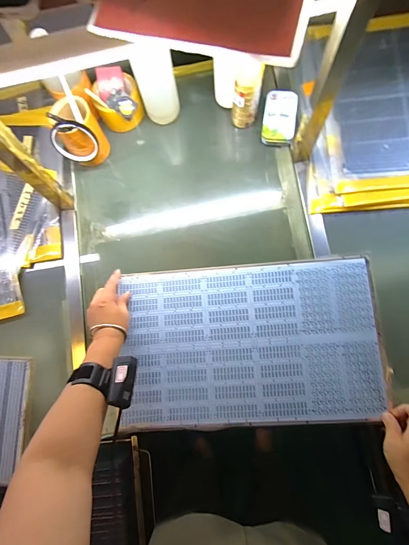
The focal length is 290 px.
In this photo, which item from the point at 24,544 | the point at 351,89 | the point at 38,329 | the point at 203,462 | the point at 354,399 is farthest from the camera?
the point at 203,462

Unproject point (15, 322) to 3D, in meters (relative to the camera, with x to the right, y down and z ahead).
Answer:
(-0.378, 0.102, 0.557)

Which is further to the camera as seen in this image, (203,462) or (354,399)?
(203,462)

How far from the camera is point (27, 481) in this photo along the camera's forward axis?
261mm

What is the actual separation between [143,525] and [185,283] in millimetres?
606

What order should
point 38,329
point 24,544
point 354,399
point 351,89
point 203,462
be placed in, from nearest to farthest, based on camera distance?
1. point 24,544
2. point 354,399
3. point 38,329
4. point 351,89
5. point 203,462

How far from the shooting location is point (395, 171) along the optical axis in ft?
1.95

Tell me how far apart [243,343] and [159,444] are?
60.8 centimetres

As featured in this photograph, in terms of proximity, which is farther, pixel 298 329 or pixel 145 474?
pixel 145 474

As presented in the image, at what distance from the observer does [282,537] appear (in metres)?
0.44

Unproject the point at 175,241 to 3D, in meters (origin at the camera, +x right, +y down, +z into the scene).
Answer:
(-0.060, -0.061, 0.594)

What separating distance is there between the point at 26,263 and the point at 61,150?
0.775 ft

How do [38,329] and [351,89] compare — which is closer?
[38,329]

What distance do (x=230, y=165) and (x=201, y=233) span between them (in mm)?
167

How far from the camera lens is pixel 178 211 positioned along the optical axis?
60.6 centimetres

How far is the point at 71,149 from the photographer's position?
59.0cm

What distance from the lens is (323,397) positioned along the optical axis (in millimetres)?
503

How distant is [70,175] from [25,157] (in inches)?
6.52

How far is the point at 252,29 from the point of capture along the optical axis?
0.33 metres

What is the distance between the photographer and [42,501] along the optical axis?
9.83 inches

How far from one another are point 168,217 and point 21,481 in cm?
47.6

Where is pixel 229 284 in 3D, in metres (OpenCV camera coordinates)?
(0.048, 0.026, 0.566)

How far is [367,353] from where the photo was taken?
1.690 feet
